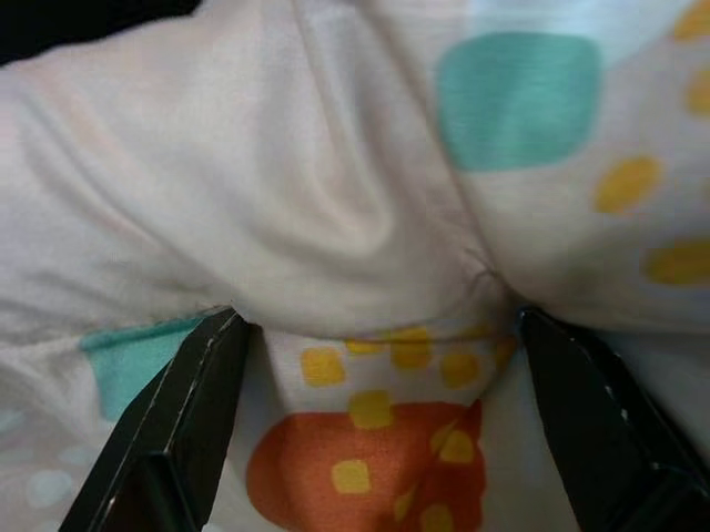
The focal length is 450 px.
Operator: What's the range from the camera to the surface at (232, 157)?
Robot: 7.7 cm, roughly.
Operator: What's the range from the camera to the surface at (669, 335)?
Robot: 7.4 cm, roughly.
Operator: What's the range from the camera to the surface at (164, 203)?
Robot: 8.0 cm, roughly.
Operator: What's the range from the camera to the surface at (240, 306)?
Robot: 9.0 cm, roughly.
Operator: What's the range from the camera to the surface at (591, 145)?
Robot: 6.4 cm, roughly.
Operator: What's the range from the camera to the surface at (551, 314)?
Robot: 8.9 cm, roughly.
